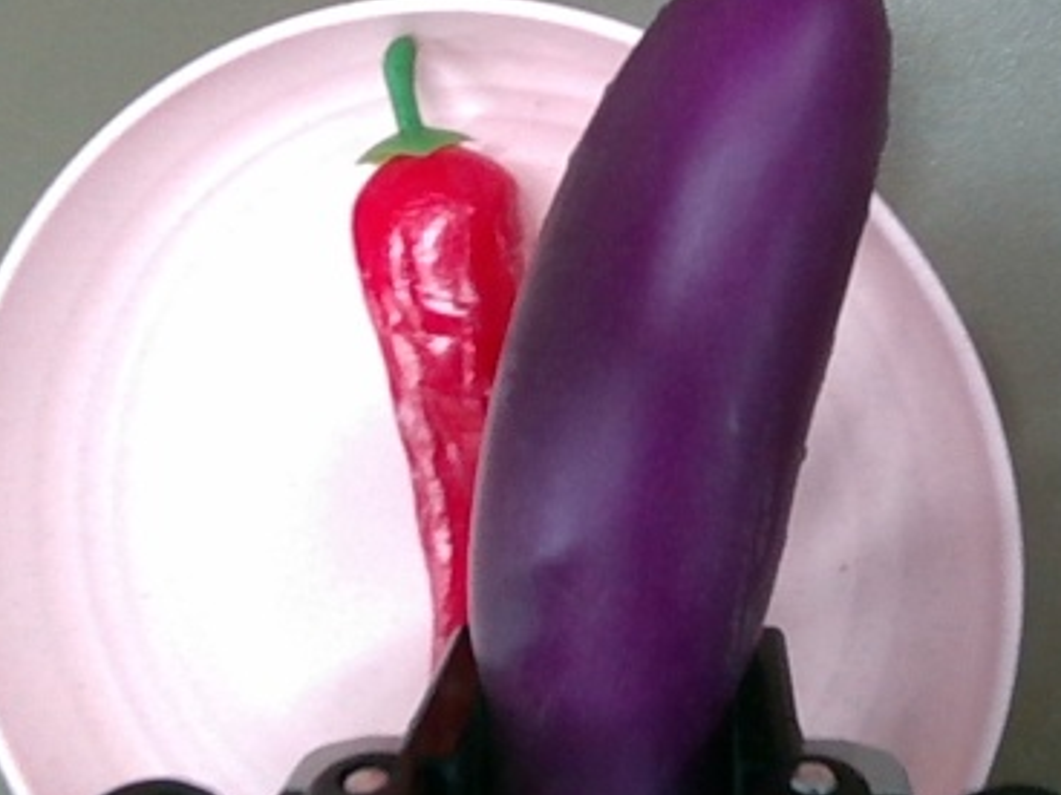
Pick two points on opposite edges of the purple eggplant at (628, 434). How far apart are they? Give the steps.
Physical size ≈ 3.6 cm
Endpoints: (491, 406), (796, 470)
Apparent size = sqrt((796 - 491)^2 + (470 - 406)^2) = 312 px
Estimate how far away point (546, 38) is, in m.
0.19
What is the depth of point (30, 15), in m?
0.23
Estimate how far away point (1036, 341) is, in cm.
20.5
